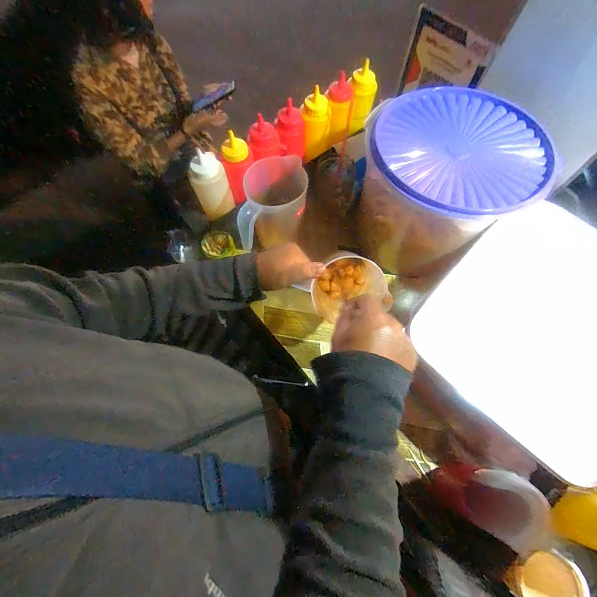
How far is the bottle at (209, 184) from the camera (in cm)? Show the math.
Opposite edges: (197, 148), (227, 214)
Physical size ≈ 12.7 cm
Size in the image = √((227 − 197)² + (214 − 148)²) = 72 px
Focal length ≈ 300 px
Depth = focal length × physical size / size in the image = 300 × 12.7 / 72 = 52.9 cm
